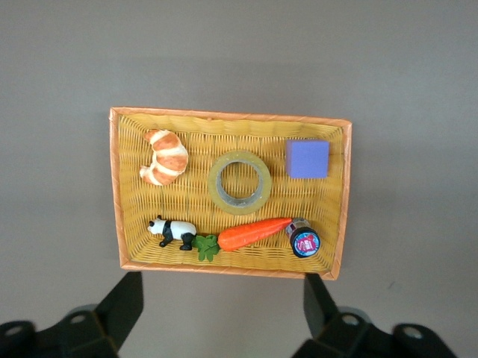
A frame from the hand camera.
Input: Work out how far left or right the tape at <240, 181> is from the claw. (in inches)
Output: 0.3 right
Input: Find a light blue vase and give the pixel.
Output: Not found.
